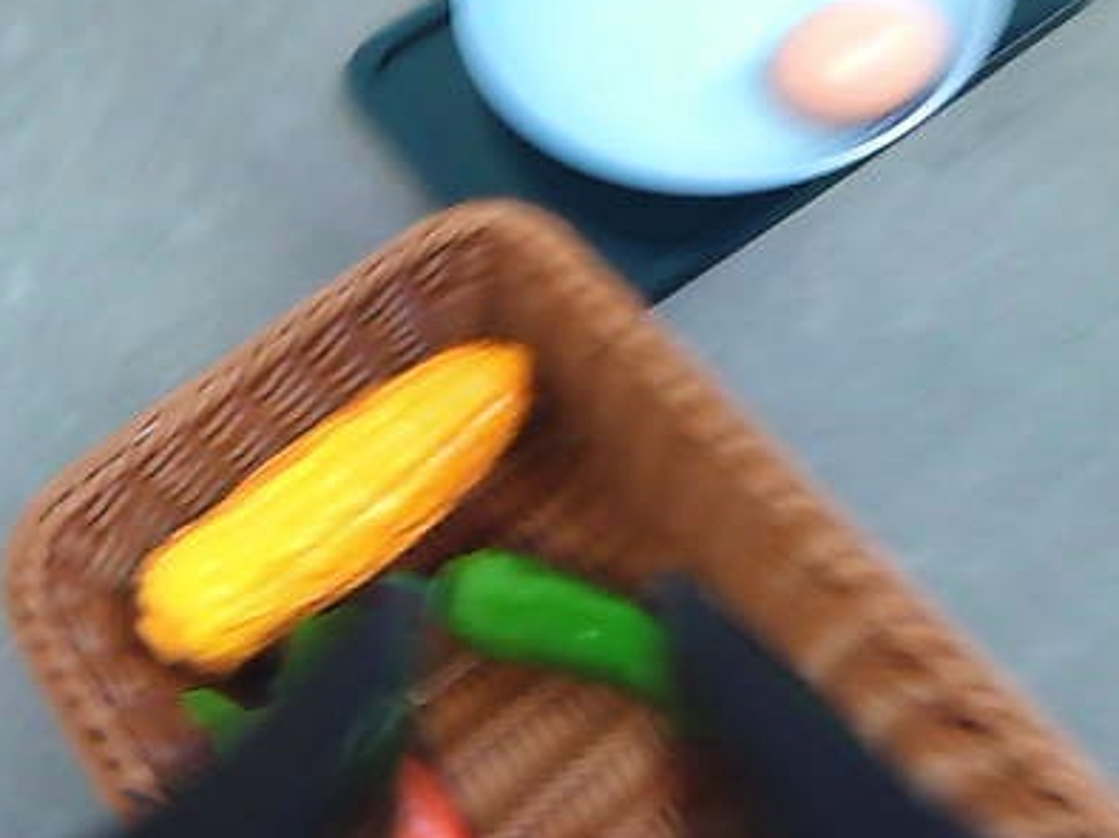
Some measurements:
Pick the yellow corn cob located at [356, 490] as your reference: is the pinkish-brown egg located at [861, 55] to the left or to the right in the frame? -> right
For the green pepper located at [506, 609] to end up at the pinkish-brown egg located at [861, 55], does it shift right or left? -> right
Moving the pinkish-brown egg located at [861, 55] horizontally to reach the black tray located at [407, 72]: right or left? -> left
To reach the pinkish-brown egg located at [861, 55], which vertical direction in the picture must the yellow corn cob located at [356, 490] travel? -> up
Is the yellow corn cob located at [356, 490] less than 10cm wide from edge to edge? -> yep
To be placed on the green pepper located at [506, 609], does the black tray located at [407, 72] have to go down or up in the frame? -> down
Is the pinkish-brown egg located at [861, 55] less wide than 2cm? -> nope
